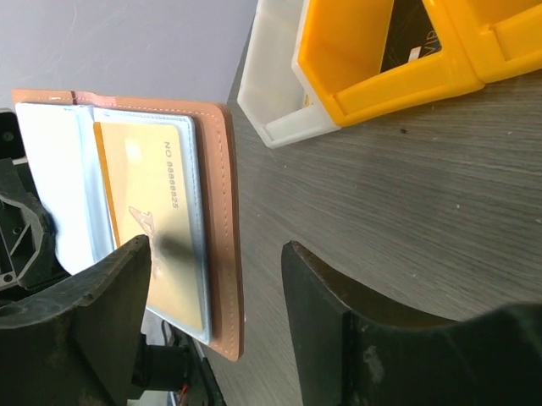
From the camera's own point of view, is the black VIP card seen at (412, 42) toward its left or right?
(a) left
(b) right
(b) right
Suppose a radar at the camera lens pinged once. Would the echo off the black VIP card seen at (412, 42) arrive before the echo off the leather seen at (209, 114)?
(a) no
(b) yes
(a) no
With x counting up from the image's left edge, would assigning the leather seen at (209, 114)'s x to the black VIP card seen at (412, 42) by mistake give an x that is too small or too large?
(a) too small
(b) too large
(a) too small
For a time-of-flight sensor at the lens, would the leather seen at (209, 114) or the black VIP card seen at (412, 42) return its echo later? Select the leather seen at (209, 114) or the black VIP card seen at (412, 42).
(a) the black VIP card
(b) the leather
(a) the black VIP card
